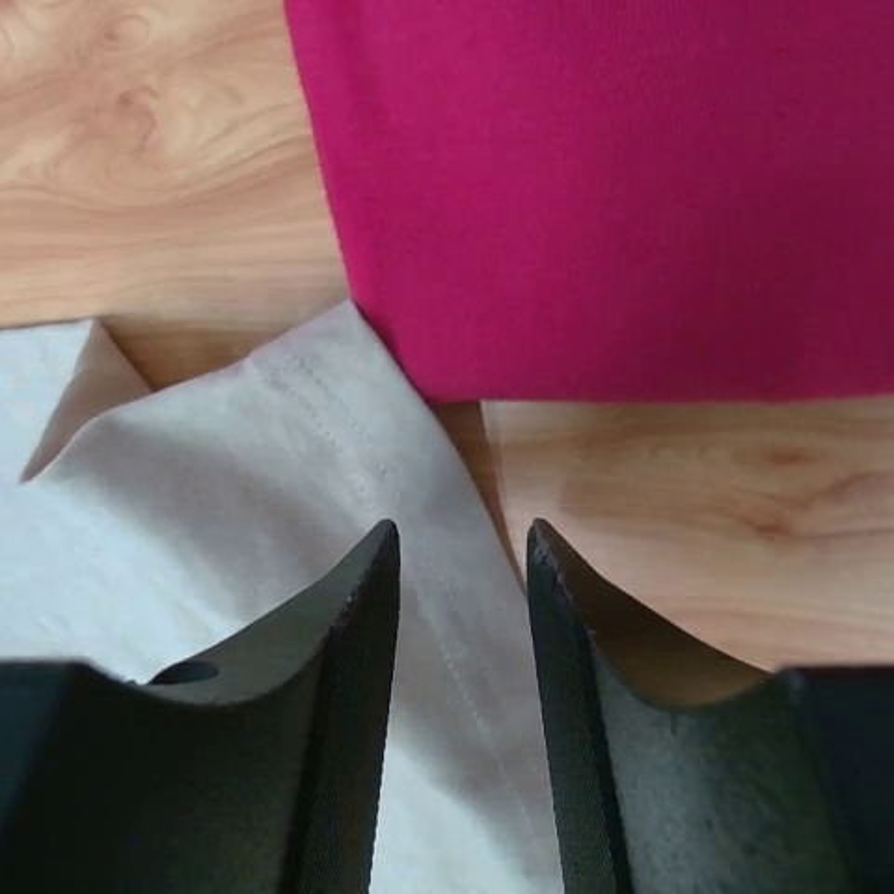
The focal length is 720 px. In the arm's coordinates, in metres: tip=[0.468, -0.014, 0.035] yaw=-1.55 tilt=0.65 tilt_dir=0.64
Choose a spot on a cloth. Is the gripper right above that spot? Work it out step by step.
Cloth: pixel (628, 200)
Where the gripper would land: (482, 522)
Error right in the picture ≈ 0.028 m
Error up in the picture ≈ 0.067 m
Picture right, in the arm's axes = (cos(yaw), sin(yaw)) = (cos(-1.55), sin(-1.55)) = (0.021, -1.000)
Picture up, in the arm's axes = (-sin(yaw), cos(yaw)) = (1.000, 0.021)
Move = error right × picture right + error up × picture up = 0.028 × (0.021, -1.000) + 0.067 × (1.000, 0.021) = (0.068, -0.027) m
Target = tip + move = (0.468, -0.014) + (0.068, -0.027) = (0.536, -0.041) m
Length of the move = √(0.068² + (-0.027)²) = 0.073 m
Lined up (within 0.02 m)? 0.073 ≥ 0.02, so no
